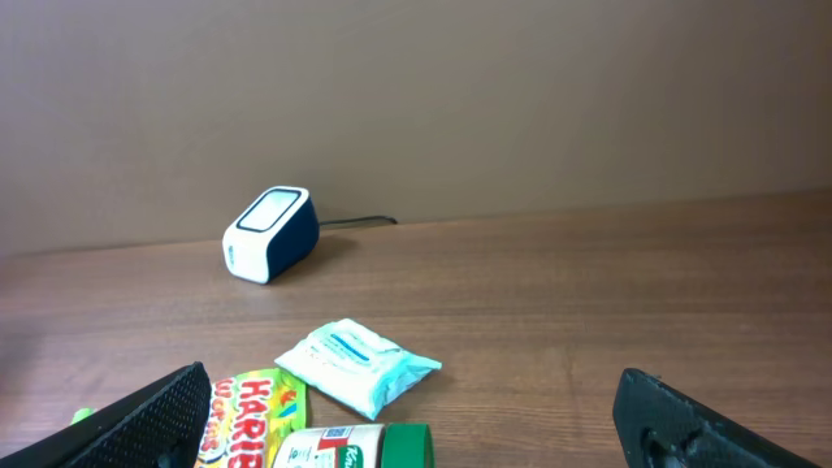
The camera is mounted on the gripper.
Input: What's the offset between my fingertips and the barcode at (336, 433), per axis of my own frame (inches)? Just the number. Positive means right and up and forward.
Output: [-1.7, -5.0, 3.7]
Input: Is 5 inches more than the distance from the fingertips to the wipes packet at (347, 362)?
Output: no
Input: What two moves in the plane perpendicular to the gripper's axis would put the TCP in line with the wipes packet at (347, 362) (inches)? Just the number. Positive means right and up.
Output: [-2.1, -6.7]
